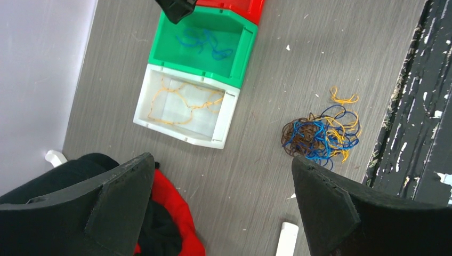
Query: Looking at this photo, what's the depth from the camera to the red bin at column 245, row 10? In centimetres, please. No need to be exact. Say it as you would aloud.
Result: Forty-two centimetres.
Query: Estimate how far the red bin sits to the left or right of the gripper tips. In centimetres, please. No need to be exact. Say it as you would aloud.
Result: Four centimetres to the right.
